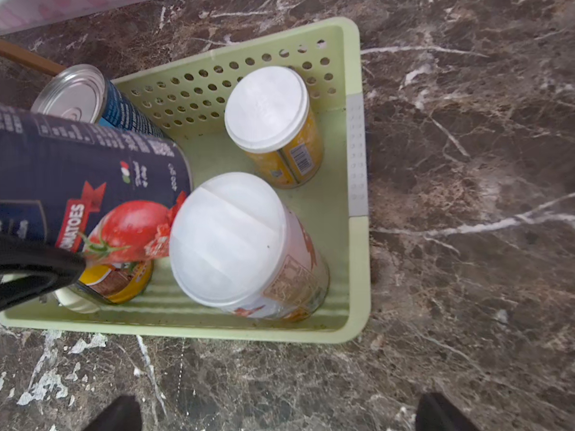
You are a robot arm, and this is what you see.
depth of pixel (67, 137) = 6 in
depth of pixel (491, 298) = 9 in
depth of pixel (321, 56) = 10 in
